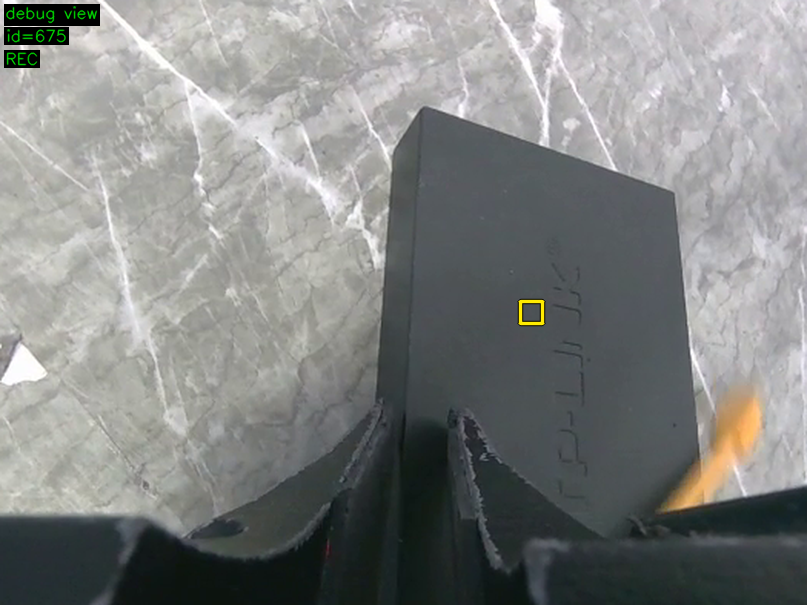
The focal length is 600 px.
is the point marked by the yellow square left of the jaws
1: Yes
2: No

2

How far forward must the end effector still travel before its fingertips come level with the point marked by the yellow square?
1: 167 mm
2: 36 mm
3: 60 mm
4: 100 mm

2

